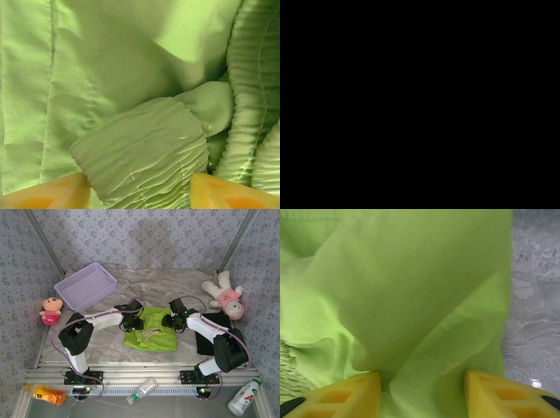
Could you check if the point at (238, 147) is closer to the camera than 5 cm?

Nope.

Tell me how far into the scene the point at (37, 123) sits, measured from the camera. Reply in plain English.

The z-distance from the camera to the point at (37, 123) is 9.8 cm.

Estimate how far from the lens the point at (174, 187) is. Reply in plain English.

Measured from the camera, the point at (174, 187) is 8.7 cm away.

